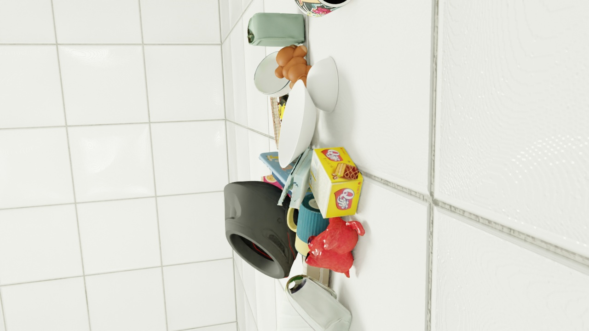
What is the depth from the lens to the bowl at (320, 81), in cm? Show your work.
Edges: (328, 57), (328, 112)
True span across the view ≈ 10.9 cm
Span in the image = 112 - 57 = 55 px
Focal length ≈ 420 px
Depth = focal length × true span / span in the image = 420 × 10.9 / 55 = 83.2 cm
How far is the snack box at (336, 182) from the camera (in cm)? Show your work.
Edges: (337, 147), (337, 216)
True span across the view ≈ 12.5 cm
Span in the image = 216 - 147 = 69 px
Depth = focal length × true span / span in the image = 420 × 12.5 / 69 = 76.1 cm
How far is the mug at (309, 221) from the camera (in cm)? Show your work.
Edges: (309, 192), (304, 257)
True span across the view ≈ 13.2 cm
Span in the image = √((309 - 304)² + (257 - 192)²) = 65 px
Depth = focal length × true span / span in the image = 420 × 13.2 / 65 = 85.3 cm
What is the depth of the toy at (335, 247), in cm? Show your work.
Edges: (339, 217), (323, 268)
True span across the view ≈ 9.6 cm
Span in the image = √((339 - 323)² + (268 - 217)²) = 53 px
Depth = focal length × true span / span in the image = 420 × 9.6 / 53 = 76.1 cm
